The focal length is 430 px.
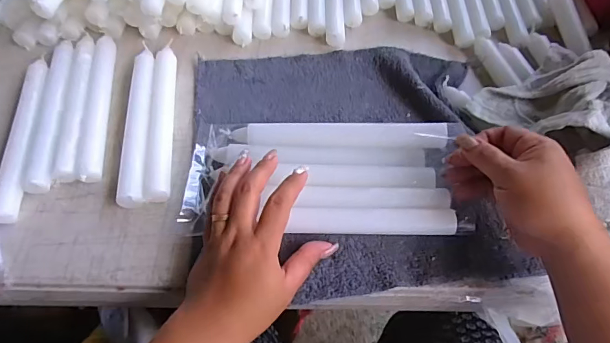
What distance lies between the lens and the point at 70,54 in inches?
18.76

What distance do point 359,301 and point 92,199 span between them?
10.03 inches

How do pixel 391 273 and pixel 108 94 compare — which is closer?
pixel 391 273

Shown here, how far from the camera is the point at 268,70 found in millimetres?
485

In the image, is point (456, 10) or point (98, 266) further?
point (456, 10)

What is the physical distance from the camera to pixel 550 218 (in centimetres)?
29.2

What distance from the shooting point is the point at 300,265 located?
33.8 cm

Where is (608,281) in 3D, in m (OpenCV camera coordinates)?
(0.196, 0.071, 0.276)

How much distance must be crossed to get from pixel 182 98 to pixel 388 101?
0.727 feet

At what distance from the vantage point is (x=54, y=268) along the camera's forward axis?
1.169ft

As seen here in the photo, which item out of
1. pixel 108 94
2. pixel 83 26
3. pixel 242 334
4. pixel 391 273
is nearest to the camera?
pixel 242 334

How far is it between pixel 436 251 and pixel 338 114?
0.561 feet

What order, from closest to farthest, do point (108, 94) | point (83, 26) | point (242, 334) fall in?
point (242, 334) → point (108, 94) → point (83, 26)

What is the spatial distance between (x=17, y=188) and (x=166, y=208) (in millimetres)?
132

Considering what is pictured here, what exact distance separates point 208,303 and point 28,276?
16.6 cm

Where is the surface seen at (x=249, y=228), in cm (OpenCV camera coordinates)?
(-4.1, 4.2, 31.6)

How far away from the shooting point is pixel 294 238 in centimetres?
36.9

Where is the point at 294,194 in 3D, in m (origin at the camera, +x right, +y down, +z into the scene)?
(-0.008, 0.018, 0.325)

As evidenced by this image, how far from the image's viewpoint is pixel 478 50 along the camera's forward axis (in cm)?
50.8

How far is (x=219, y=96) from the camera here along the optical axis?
1.512 ft

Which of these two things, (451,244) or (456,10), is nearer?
(451,244)

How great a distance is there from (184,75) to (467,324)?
0.44m

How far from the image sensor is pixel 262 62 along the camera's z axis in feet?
1.61
